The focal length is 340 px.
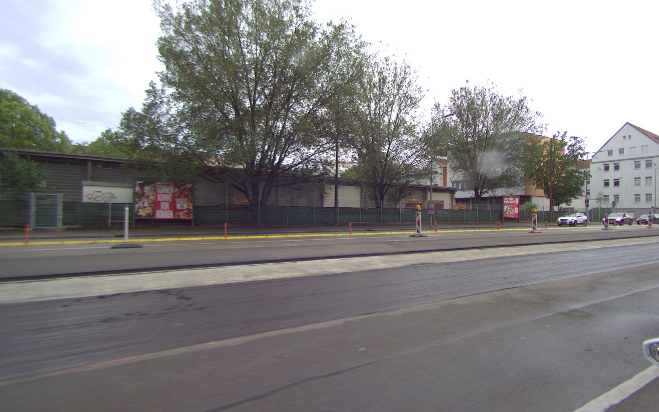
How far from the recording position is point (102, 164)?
3092cm

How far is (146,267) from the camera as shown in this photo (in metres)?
7.65

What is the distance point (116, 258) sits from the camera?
8.28 meters

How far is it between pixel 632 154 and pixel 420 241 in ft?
313

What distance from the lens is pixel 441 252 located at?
37.4 ft

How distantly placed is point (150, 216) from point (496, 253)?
21.4 m

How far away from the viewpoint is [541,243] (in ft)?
48.5

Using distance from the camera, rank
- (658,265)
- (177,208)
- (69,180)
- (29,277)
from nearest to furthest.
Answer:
(29,277), (658,265), (177,208), (69,180)

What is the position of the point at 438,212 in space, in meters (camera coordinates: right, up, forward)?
(12.04, -0.39, 38.13)

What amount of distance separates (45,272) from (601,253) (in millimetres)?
15906

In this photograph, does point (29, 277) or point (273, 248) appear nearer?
point (29, 277)

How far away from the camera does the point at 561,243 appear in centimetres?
1494

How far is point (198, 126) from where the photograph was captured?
897 inches

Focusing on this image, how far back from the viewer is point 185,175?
2142 cm

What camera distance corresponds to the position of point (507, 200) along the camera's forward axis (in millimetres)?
44506

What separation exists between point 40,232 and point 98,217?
11.8 feet

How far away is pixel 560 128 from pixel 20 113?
274 ft

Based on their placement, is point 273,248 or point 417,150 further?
point 417,150

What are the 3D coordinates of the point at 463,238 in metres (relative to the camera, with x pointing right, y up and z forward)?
(5.87, -1.26, 15.05)

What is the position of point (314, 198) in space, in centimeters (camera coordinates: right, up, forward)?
(-223, 122, 4215)

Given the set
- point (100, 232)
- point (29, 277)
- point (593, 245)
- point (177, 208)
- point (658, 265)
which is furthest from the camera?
point (177, 208)

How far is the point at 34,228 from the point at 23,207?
1.27 meters

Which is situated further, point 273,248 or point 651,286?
point 273,248
